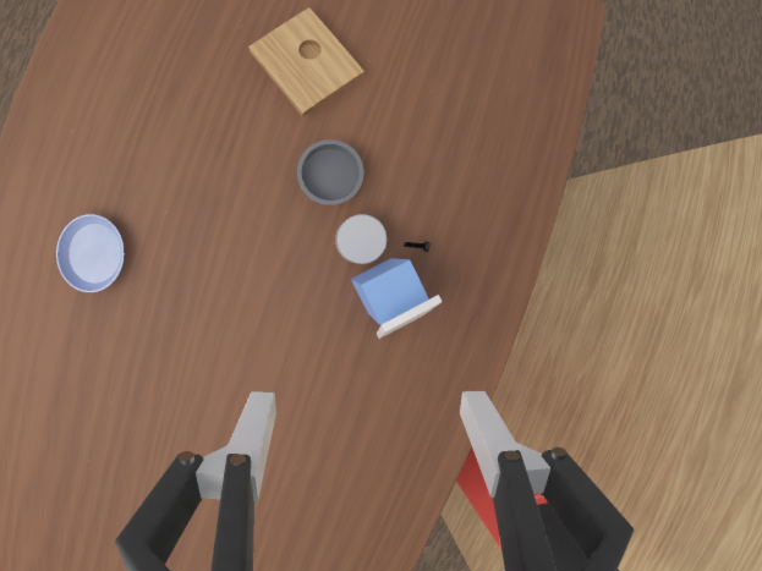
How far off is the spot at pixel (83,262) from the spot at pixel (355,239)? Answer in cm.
25.5 centimetres.
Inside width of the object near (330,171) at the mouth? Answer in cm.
5.0 centimetres.
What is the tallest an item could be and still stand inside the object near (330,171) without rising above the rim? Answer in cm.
1.6 centimetres.
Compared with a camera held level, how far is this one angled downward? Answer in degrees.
80 degrees.
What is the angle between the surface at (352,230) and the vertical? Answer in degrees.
90 degrees.
